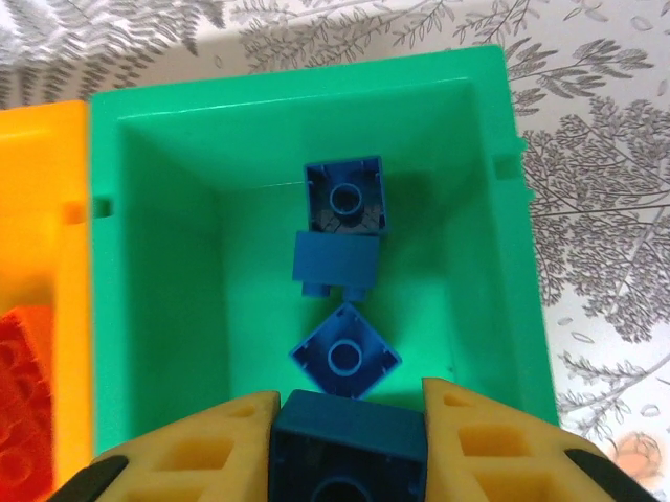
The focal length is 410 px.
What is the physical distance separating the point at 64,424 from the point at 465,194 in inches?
5.25

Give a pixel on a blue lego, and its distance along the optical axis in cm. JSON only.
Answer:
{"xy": [351, 450], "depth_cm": 7.3}

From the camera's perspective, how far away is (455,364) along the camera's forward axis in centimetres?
17.2

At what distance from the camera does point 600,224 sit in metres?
0.18

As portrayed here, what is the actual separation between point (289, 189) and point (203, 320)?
68mm

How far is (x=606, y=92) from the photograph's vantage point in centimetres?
18.4

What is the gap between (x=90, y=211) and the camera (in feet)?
0.38

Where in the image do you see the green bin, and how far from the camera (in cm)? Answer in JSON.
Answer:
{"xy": [168, 263], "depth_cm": 13.6}

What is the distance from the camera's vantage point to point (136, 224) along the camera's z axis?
0.12 m

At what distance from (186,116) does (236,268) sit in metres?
0.08

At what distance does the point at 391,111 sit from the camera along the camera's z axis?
122mm

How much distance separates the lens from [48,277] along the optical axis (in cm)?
19.3

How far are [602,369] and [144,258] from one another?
0.18m

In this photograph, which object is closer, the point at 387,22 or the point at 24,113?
the point at 24,113

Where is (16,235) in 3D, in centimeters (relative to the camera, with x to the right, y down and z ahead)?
(-15.6, -0.7, 19.6)

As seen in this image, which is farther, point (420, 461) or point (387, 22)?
point (387, 22)

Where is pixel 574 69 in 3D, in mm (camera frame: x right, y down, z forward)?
(109, -84, 186)

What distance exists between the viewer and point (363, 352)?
0.16 m

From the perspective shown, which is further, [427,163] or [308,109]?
[427,163]
